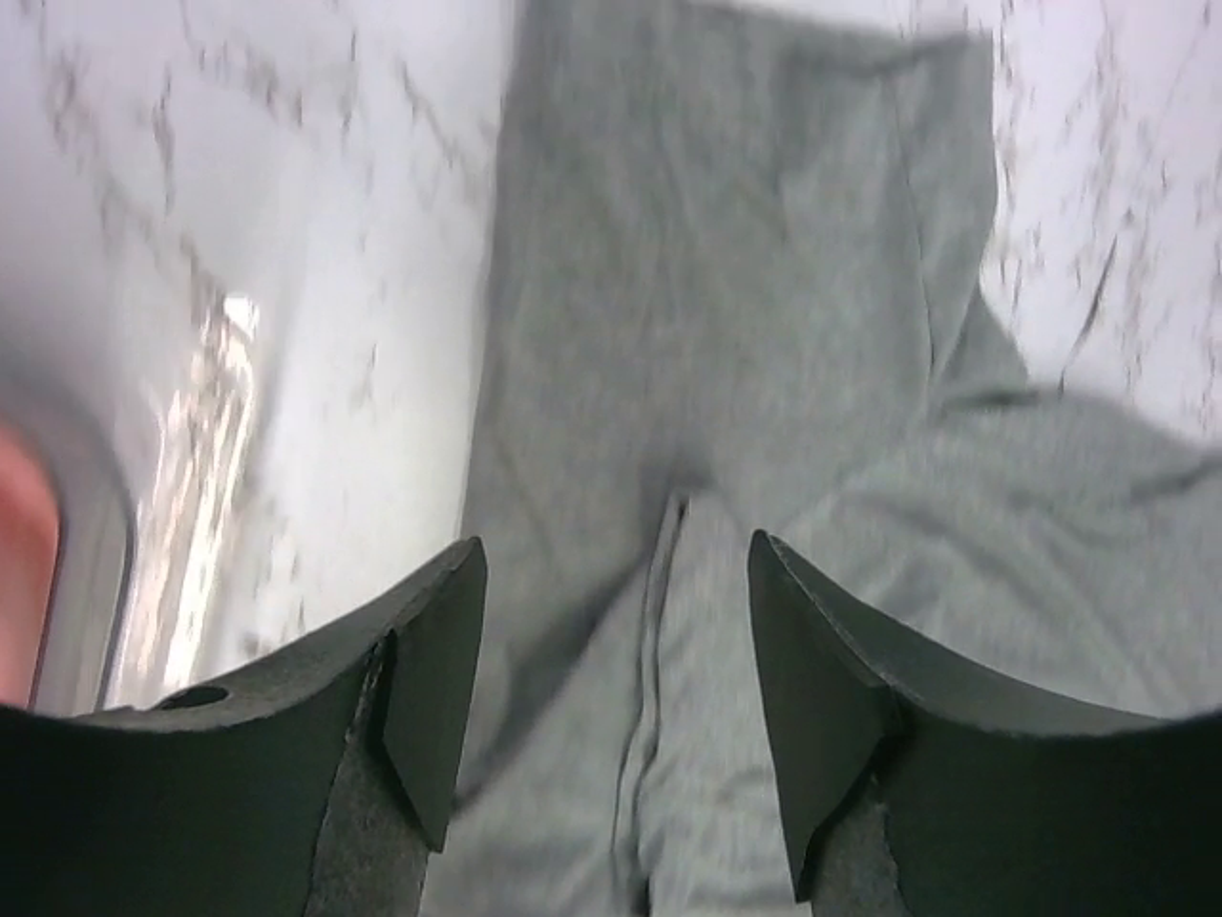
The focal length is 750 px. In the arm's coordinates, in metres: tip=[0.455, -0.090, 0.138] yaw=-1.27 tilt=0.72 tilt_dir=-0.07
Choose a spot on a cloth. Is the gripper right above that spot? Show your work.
Cloth: pixel (745, 339)
Spot straight below the gripper: (512, 444)
Gap right in the image ≈ 0.087 m
Gap up in the image ≈ 0.034 m
Image right, in the arm's axes = (cos(yaw), sin(yaw)) = (cos(-1.27), sin(-1.27)) = (0.296, -0.955)
Image up, in the arm's axes = (-sin(yaw), cos(yaw)) = (0.955, 0.296)
Move = gap right × image right + gap up × image up = 0.087 × (0.296, -0.955) + 0.034 × (0.955, 0.296) = (0.058, -0.073) m
Goal = tip + move = (0.455, -0.090) + (0.058, -0.073) = (0.513, -0.163) m
Length of the move = √(0.058² + (-0.073)²) = 0.093 m
Lined up (within 0.02 m)? 0.093 ≥ 0.02, so no
